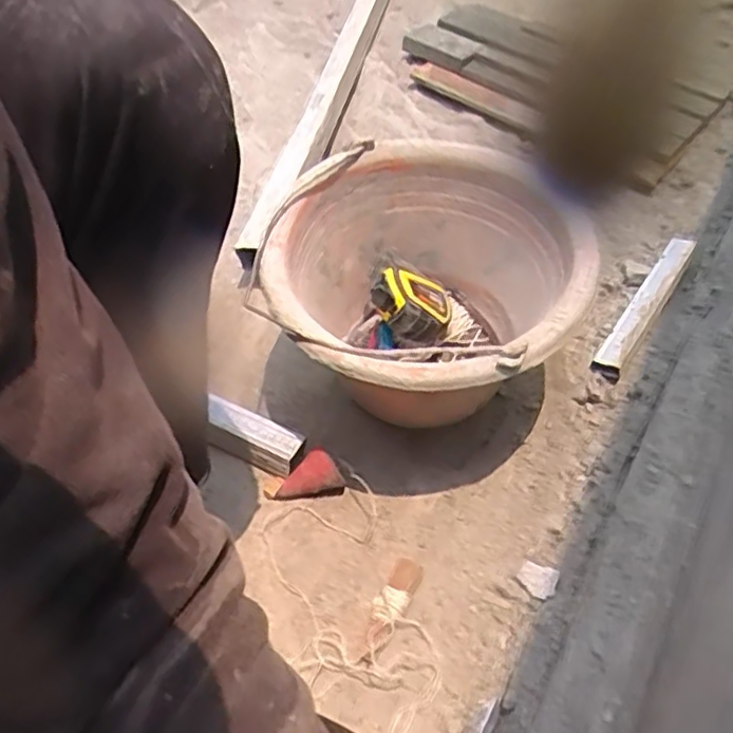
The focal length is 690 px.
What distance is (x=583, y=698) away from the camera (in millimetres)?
424

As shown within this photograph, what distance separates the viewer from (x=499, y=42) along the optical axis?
3.346 ft

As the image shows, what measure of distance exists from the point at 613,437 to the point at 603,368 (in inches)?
3.02

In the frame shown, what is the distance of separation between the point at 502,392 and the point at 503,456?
7.9 centimetres

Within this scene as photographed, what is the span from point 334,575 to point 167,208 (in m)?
0.336

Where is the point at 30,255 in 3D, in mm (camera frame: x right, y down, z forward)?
(-110, -36, 226)

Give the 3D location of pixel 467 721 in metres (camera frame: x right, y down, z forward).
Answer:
(0.067, 0.237, 0.461)

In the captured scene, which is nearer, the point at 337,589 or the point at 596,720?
the point at 596,720

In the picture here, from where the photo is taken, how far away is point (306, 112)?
837 millimetres

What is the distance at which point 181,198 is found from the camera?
0.956ft

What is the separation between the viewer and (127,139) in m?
0.263

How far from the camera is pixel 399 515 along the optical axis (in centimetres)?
56.0

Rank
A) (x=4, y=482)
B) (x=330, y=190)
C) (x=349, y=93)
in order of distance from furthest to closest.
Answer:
(x=349, y=93) → (x=330, y=190) → (x=4, y=482)

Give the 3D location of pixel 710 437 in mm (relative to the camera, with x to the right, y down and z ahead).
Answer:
(267, 55, 534)

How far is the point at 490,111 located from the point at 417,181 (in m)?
0.320

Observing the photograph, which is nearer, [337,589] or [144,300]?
[144,300]

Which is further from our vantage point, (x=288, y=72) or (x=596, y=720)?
(x=288, y=72)

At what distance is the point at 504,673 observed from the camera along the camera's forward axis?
475 millimetres

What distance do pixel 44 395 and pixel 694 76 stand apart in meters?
1.058

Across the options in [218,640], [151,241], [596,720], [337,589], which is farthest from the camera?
[337,589]

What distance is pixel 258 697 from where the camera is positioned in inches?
9.03

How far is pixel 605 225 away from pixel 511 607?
48.8 centimetres

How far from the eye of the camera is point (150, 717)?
0.725 feet
